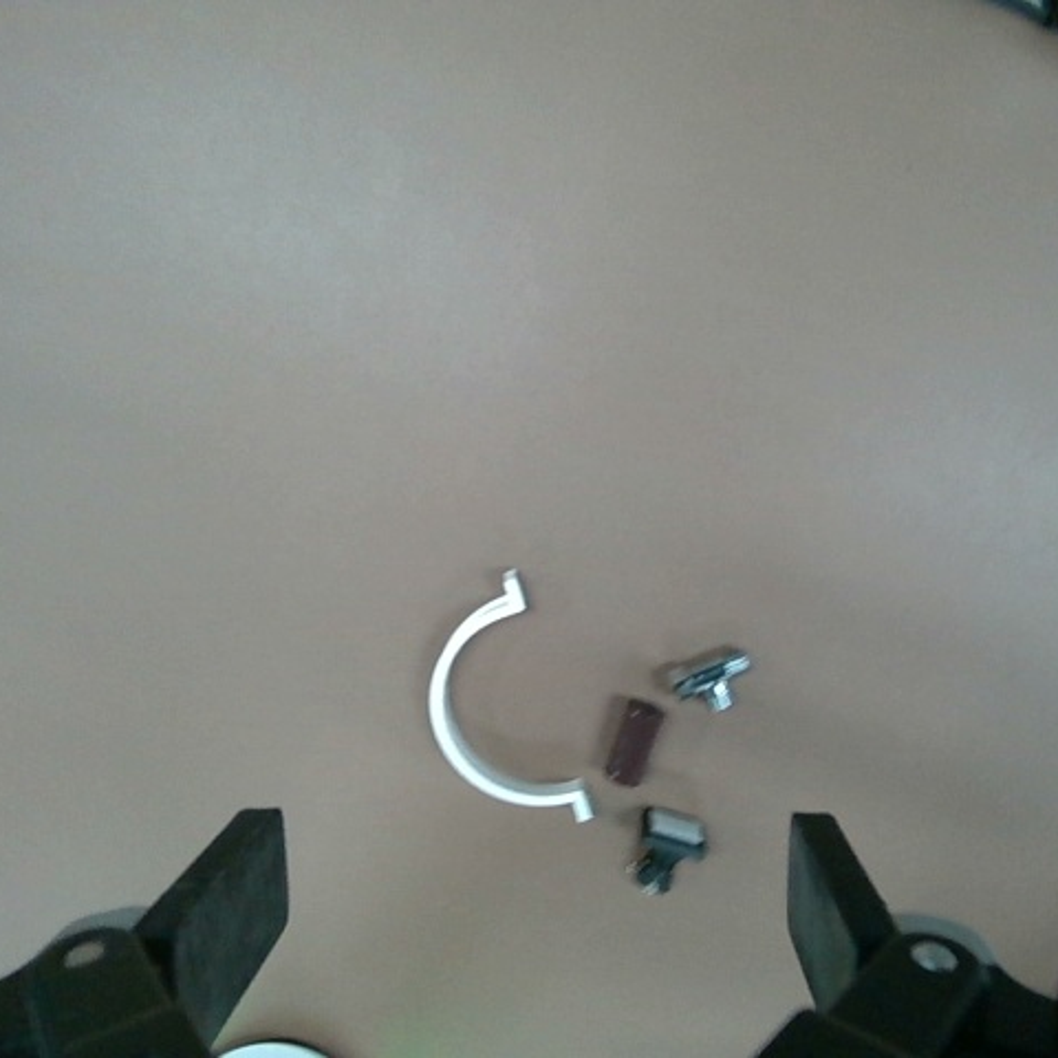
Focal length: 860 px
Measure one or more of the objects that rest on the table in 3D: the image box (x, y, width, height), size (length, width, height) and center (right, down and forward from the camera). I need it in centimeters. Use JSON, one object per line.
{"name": "silver metal fitting", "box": [666, 646, 86, 66], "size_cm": [4.9, 4.6, 2.0], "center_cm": [13.4, 10.7, 63.7]}
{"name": "white curved plastic part", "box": [428, 569, 167, 253], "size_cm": [19.6, 9.6, 2.2], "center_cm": [-2.4, 13.7, 65.0]}

